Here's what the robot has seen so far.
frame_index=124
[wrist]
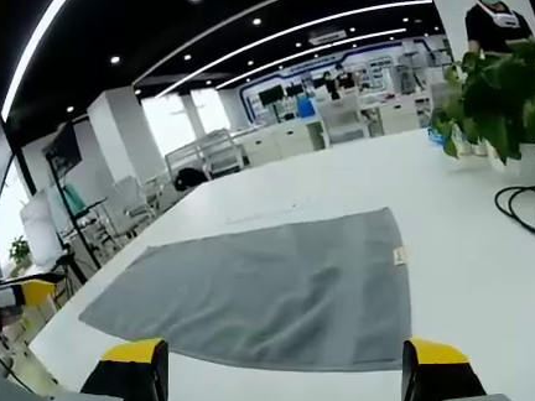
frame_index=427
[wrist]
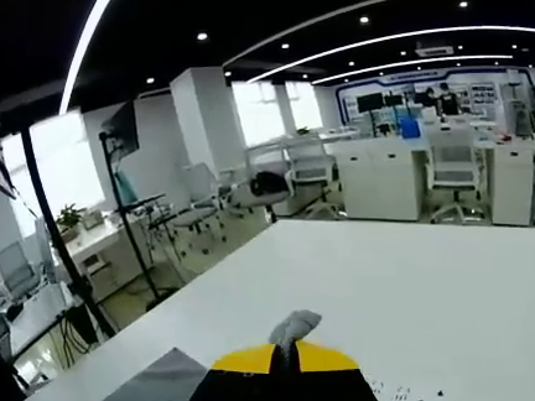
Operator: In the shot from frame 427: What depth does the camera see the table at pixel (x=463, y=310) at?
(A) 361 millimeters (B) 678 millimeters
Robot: (A)
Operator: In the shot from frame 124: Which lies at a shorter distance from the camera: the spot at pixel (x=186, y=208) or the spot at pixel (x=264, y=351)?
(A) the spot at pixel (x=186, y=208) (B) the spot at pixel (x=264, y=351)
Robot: (B)
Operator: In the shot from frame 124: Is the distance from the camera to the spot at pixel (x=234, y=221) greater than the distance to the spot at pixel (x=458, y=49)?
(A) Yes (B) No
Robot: (B)
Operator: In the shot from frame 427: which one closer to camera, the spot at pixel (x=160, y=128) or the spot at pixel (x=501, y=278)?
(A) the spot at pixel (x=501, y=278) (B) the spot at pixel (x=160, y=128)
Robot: (A)
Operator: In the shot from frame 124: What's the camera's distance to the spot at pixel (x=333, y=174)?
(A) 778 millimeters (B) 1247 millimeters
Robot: (A)
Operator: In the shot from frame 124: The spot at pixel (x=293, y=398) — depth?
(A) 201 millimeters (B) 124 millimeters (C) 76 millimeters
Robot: (A)
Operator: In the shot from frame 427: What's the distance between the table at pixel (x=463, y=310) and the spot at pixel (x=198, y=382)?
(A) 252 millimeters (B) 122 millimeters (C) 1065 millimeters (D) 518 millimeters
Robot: (D)
